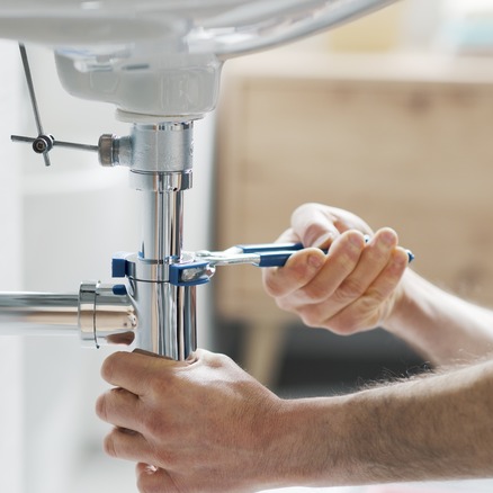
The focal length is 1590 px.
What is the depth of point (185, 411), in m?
1.200
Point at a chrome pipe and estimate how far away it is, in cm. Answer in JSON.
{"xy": [161, 238], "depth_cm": 120.6}
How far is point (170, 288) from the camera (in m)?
1.204
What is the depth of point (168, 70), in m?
1.163
